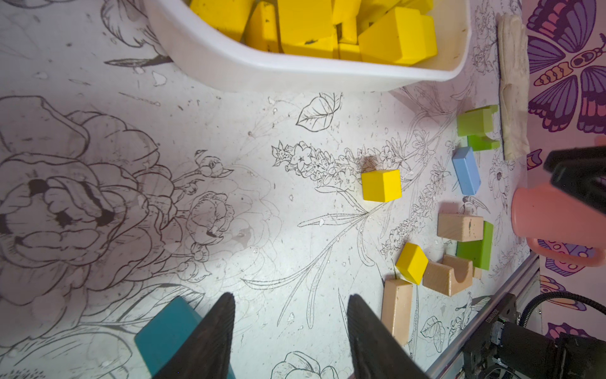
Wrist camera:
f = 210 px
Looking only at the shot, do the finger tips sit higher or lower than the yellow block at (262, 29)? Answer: Lower.
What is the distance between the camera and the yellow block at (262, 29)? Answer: 12.2 cm.
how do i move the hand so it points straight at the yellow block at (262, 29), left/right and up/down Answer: 1.7 cm to the left, then 10.8 cm up.
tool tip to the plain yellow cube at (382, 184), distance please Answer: 13.4 cm.
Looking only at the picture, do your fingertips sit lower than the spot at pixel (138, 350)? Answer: No.
